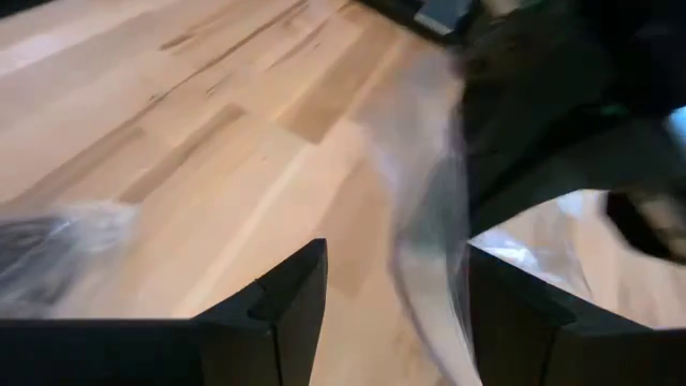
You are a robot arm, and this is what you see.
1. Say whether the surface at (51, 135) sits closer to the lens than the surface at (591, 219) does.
Yes
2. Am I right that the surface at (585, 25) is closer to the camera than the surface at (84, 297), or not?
Yes
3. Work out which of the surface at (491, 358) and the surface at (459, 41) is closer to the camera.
Closer: the surface at (491, 358)
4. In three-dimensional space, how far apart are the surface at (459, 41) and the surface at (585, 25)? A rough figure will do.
About 16 inches.
